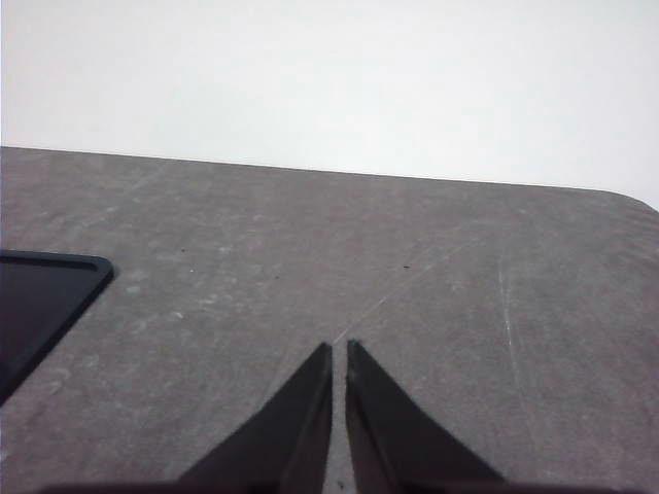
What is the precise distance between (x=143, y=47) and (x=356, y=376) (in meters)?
0.693

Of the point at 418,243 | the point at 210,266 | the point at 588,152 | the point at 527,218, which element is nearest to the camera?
the point at 210,266

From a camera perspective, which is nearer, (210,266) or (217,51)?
(210,266)

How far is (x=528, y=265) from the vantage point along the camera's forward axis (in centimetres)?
49.6

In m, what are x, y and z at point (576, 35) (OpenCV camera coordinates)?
(0.319, -0.283, 0.628)

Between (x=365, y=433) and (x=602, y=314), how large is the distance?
0.408 meters

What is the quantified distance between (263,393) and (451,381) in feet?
0.430

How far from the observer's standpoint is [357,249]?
0.498 metres

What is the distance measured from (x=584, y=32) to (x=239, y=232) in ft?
1.732

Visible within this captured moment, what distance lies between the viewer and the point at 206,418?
0.286m

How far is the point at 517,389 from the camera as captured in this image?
0.327m

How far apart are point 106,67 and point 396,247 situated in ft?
1.642

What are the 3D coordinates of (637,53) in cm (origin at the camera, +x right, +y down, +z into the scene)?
(40.8, -26.3, 63.4)

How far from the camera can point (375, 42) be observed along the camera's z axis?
0.643 meters

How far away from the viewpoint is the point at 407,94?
2.211 ft

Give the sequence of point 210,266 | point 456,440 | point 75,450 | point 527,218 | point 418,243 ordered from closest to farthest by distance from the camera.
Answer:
point 456,440 → point 75,450 → point 210,266 → point 418,243 → point 527,218

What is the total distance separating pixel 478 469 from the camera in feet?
0.227

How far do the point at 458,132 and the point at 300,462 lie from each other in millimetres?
681

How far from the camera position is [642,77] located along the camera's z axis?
2.130 ft

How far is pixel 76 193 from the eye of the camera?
577 mm

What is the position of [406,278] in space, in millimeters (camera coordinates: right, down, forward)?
(66, 32, 451)

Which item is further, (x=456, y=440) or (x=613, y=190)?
(x=613, y=190)

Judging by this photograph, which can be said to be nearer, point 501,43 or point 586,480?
point 586,480
